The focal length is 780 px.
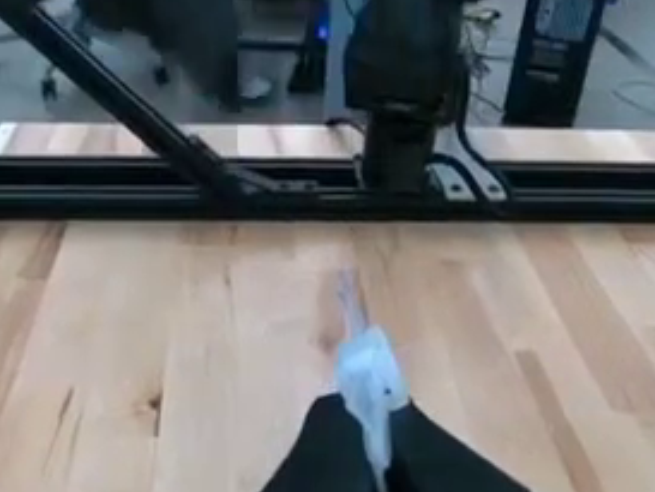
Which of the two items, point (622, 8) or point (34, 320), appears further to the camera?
point (622, 8)

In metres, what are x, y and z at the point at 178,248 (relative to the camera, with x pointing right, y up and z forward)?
(-0.111, -0.002, 0.579)

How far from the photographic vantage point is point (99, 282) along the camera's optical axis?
53.6cm

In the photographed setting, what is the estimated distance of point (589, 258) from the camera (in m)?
0.602

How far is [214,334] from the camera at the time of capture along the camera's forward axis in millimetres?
495

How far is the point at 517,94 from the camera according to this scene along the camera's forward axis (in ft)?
8.473

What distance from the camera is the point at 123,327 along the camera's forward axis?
49.6cm

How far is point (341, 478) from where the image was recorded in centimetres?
7.6

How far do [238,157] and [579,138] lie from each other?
34.5 centimetres

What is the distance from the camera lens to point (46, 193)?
603 mm

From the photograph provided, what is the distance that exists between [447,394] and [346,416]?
378 mm

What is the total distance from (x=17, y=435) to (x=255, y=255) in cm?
22.5

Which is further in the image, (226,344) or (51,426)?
(226,344)

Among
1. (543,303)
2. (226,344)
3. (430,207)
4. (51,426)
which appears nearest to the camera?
(51,426)

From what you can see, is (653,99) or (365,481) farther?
(653,99)

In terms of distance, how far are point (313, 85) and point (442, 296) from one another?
2207 mm

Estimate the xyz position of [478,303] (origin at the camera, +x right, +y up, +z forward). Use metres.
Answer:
(0.104, -0.041, 0.544)

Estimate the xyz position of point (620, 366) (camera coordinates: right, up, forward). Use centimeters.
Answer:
(18.4, -7.6, 49.3)

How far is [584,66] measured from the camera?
247.9cm

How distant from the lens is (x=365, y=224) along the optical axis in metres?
0.625

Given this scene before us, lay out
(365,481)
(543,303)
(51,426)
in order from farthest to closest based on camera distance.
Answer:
(543,303)
(51,426)
(365,481)

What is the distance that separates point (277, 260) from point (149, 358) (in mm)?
138
